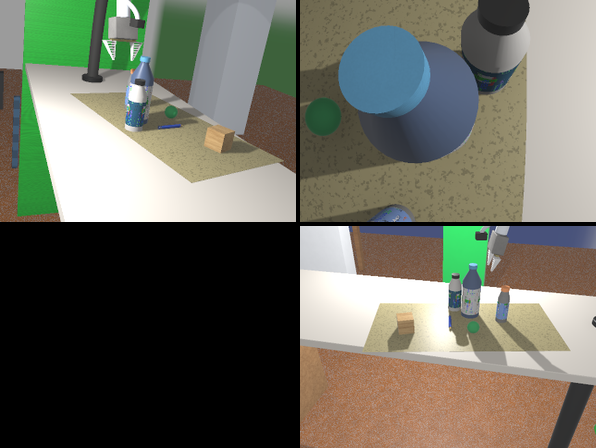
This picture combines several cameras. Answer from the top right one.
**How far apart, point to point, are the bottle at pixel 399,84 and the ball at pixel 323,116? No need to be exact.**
Approx. 20 cm

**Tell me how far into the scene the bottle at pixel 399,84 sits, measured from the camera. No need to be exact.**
Approx. 8 cm

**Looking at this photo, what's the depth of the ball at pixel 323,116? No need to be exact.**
Approx. 25 cm

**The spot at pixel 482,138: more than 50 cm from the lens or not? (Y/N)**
N

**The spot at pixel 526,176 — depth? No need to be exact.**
Approx. 26 cm

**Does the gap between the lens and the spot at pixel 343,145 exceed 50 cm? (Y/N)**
N

